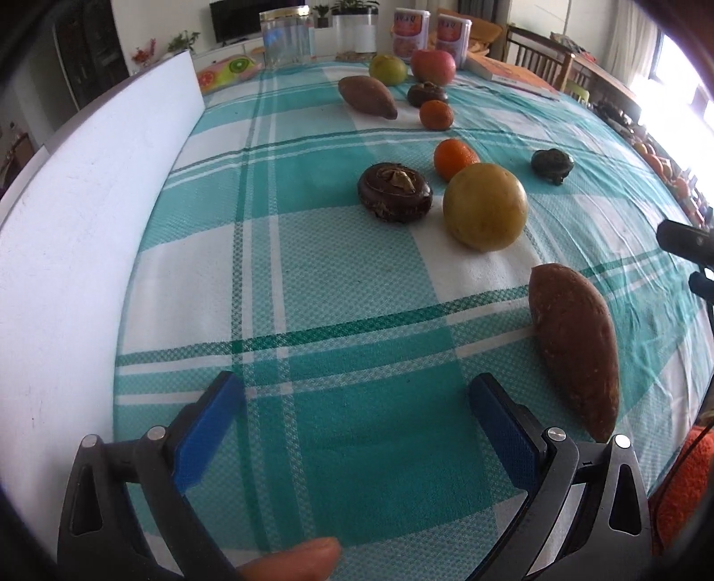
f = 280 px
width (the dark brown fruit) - 4.4 cm
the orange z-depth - 15.7 cm
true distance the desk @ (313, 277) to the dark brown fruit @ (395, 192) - 6.4 cm
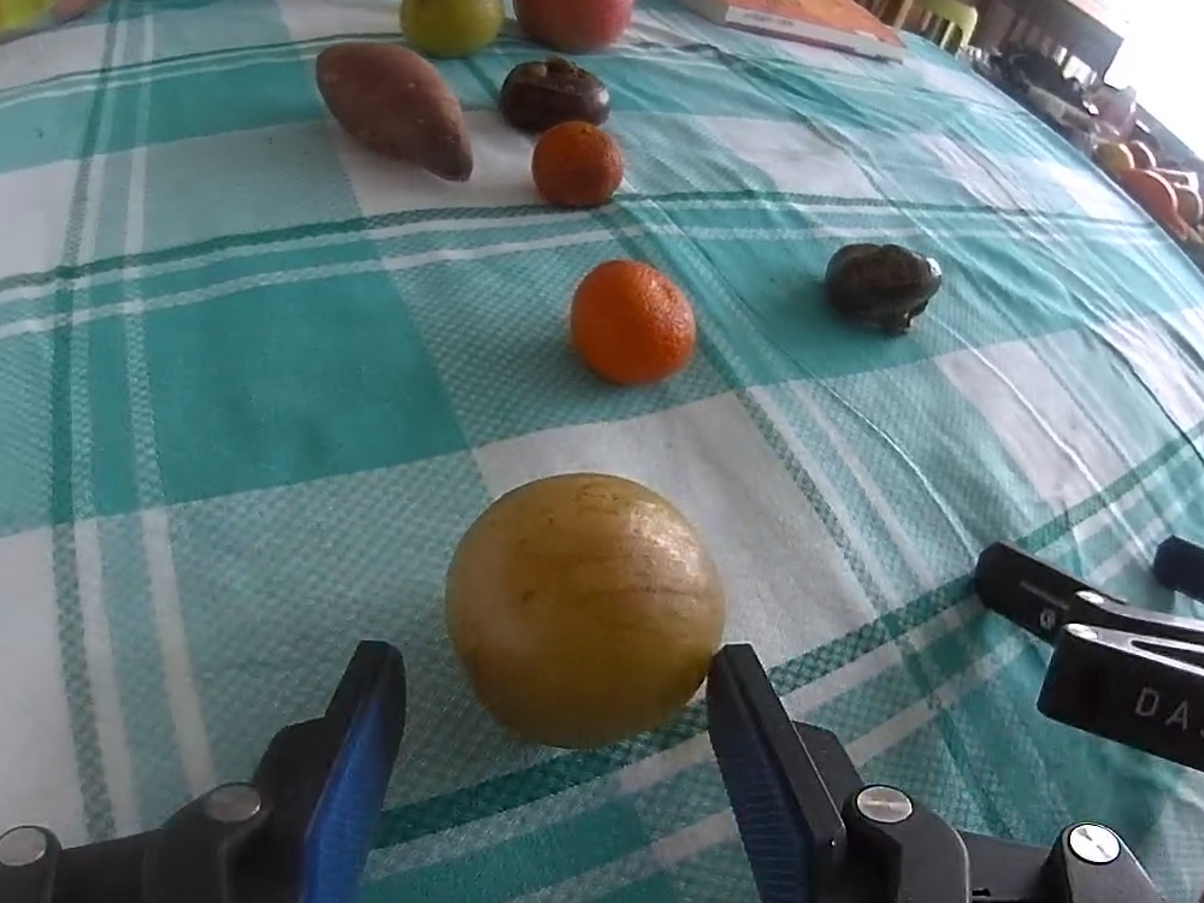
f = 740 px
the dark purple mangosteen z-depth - 27.1 cm
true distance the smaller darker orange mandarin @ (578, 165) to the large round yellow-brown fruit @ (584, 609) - 18.5 cm
